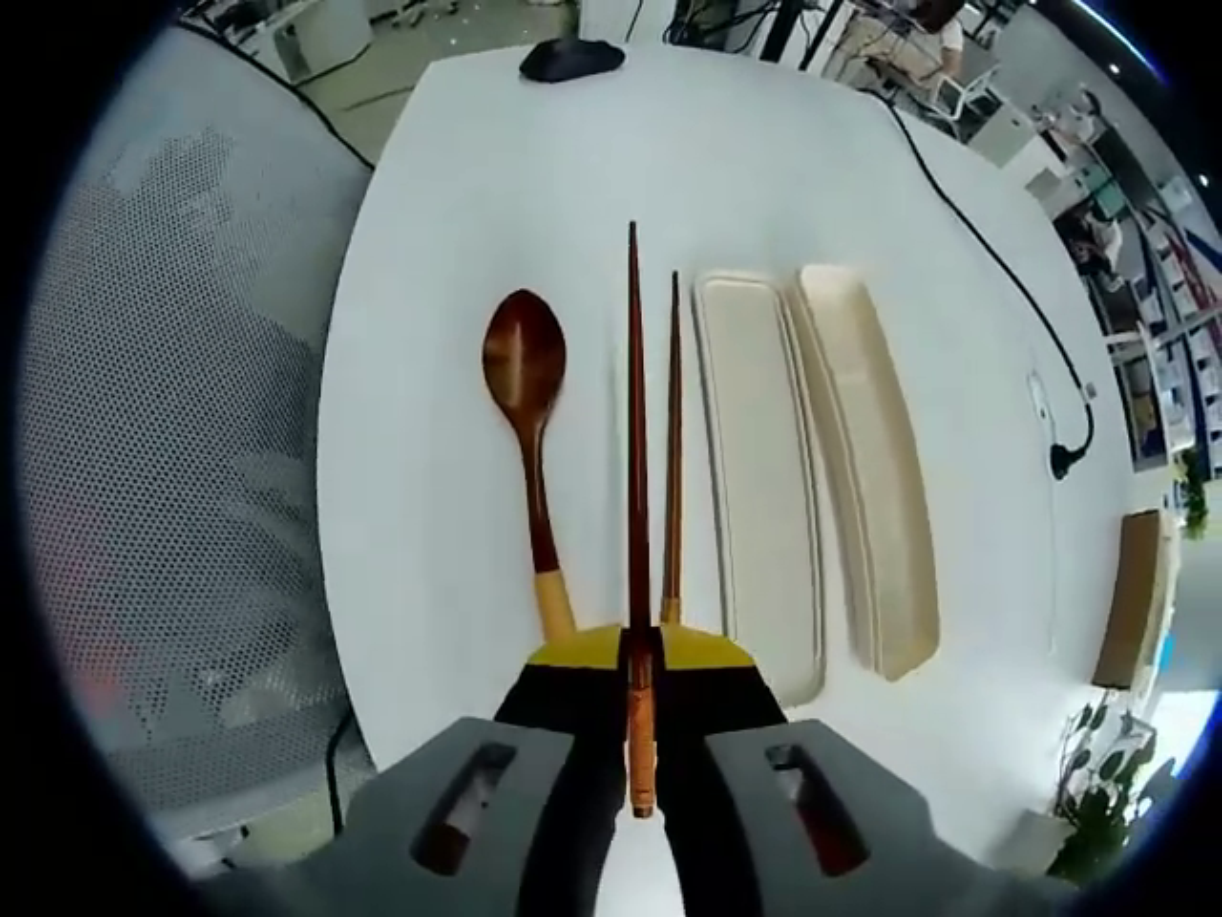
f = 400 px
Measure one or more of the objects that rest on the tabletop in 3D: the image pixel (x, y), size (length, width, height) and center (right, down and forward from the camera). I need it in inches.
brown wooden spoon: [524, 342], [6.3, 1.5, 0.7], [-1.2, 0.0, 7.0] in

